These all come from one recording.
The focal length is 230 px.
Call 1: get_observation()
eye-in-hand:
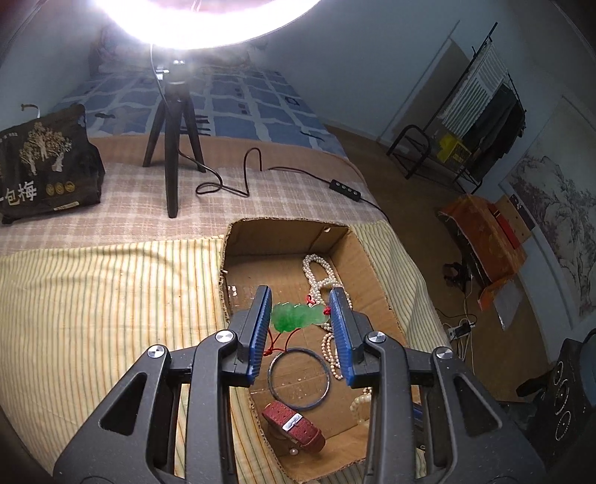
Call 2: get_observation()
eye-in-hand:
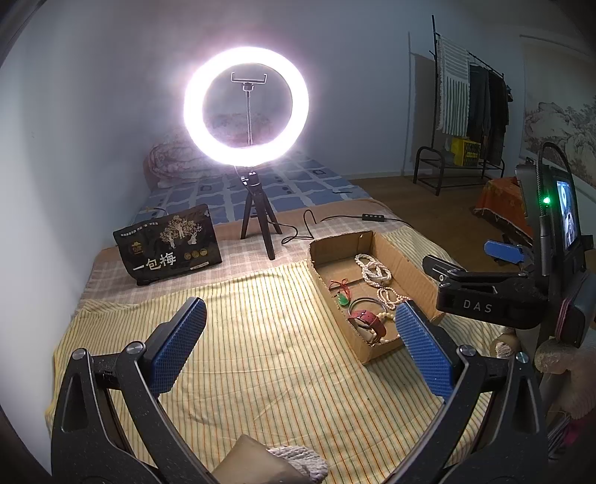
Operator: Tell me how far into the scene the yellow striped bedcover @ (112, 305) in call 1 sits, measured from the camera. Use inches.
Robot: 6.9 inches.
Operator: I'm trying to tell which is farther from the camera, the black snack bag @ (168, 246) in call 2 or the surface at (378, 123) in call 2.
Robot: The surface at (378, 123) in call 2.
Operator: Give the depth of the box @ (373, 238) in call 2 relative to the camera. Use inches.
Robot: 20.1 inches.
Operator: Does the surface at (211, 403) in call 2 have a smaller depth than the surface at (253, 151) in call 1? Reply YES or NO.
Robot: YES.
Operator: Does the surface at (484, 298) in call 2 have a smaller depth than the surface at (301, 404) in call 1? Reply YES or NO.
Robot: YES.
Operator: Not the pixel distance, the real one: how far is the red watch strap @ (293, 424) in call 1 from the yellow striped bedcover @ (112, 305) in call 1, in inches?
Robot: 8.3 inches.
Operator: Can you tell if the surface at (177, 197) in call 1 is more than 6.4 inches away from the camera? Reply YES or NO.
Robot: YES.
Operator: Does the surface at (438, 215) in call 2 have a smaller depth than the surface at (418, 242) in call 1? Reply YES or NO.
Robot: NO.
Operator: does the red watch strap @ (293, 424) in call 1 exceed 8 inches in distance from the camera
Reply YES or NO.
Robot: NO.
